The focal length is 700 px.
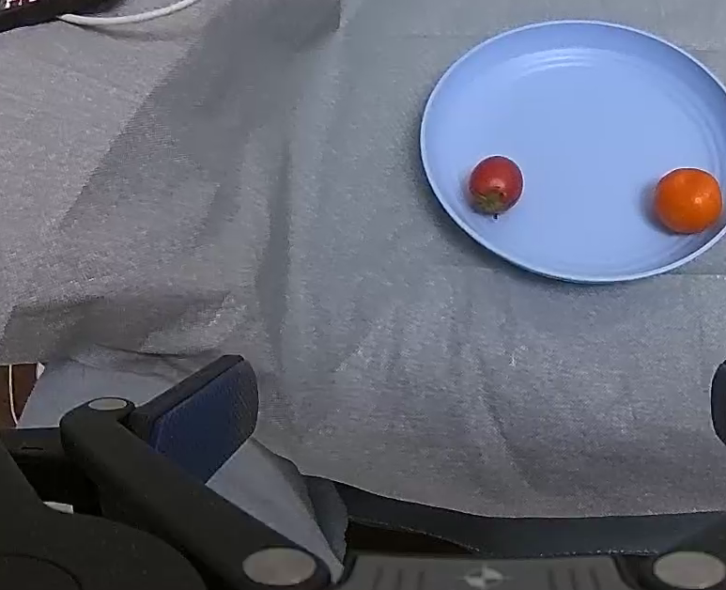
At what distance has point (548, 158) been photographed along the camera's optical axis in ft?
1.325

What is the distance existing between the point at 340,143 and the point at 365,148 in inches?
0.72

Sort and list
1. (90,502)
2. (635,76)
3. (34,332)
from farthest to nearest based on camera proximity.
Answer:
(635,76)
(34,332)
(90,502)

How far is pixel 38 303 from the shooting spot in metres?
0.265

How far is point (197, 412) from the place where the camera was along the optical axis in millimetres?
125

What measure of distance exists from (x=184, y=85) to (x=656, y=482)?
30.4 centimetres

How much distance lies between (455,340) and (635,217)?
4.92 inches

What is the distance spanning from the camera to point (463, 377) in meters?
0.360

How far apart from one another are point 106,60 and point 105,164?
0.180 ft

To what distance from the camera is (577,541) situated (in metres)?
0.341

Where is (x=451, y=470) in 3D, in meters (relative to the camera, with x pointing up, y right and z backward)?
(-0.089, 0.042, -0.347)

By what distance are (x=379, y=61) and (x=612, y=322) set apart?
24.9 centimetres

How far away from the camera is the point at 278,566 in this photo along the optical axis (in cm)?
6.7

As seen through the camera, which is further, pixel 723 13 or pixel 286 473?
pixel 723 13

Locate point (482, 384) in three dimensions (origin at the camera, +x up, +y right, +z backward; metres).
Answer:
(-0.047, 0.060, -0.358)

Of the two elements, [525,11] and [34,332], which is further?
[525,11]

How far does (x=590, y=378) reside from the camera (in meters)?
0.345

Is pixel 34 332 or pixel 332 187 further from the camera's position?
pixel 332 187

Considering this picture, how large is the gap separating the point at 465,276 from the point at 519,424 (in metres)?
0.087

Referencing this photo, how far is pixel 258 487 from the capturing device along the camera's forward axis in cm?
30.4

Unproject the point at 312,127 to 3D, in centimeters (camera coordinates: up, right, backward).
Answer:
(10.8, -3.5, -44.9)

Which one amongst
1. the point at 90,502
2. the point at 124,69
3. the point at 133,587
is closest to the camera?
the point at 133,587

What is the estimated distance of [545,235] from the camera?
382 millimetres
